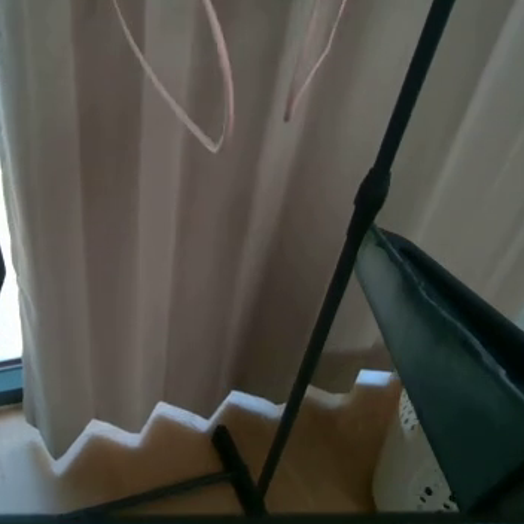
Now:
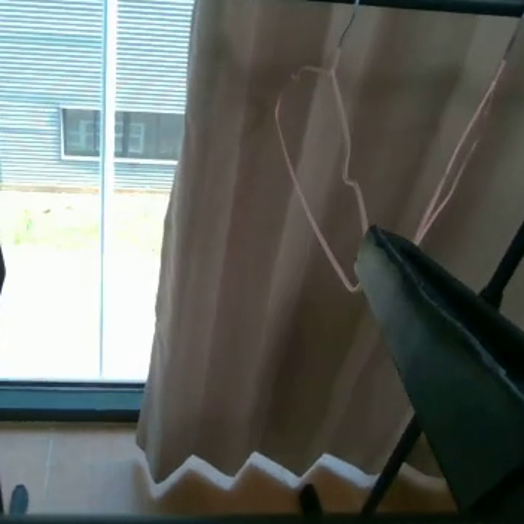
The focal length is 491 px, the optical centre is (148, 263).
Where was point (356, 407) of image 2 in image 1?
[254, 333]
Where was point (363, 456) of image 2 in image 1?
[269, 385]
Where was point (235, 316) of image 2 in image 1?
[108, 256]
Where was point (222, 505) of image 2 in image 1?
[131, 466]
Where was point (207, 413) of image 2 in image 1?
[99, 372]
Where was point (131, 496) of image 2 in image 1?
[33, 480]
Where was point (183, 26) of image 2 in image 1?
out of view
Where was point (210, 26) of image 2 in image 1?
out of view
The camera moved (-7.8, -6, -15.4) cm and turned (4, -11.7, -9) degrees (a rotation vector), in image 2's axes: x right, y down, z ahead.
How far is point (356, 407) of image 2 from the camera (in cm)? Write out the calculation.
In image 1: (254, 333)
Lens distortion: small
Corrected for the turn = (254, 333) rotated by (-4, 11.7, 9) degrees = (351, 400)
Parallax in y = 400 - 407 = -7 px, too small to triangulate
Estimated depth ≈ 116.0 cm
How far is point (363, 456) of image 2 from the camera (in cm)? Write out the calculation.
In image 1: (269, 385)
Lens distortion: small
Corrected for the turn = (269, 385) rotated by (-4, 11.7, 9) degrees = (360, 460)
Parallax in y = 460 - 456 = 4 px, too small to triangulate
Estimated depth ≈ 132.8 cm
